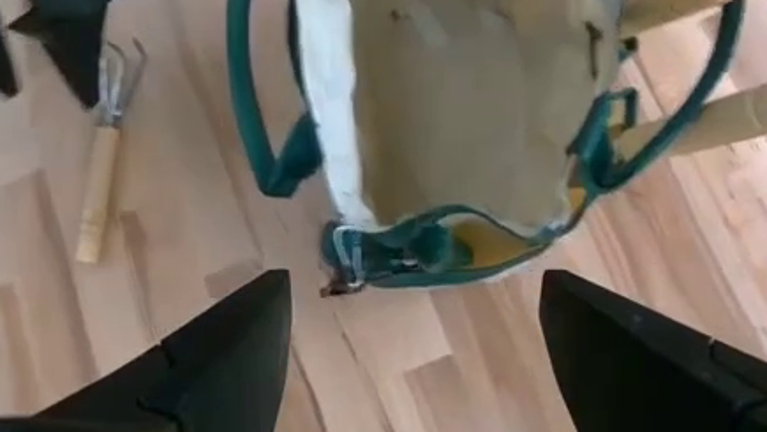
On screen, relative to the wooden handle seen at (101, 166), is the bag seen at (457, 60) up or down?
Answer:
up
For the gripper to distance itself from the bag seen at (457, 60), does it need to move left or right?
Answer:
left
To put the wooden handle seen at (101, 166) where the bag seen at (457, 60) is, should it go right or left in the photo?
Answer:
right
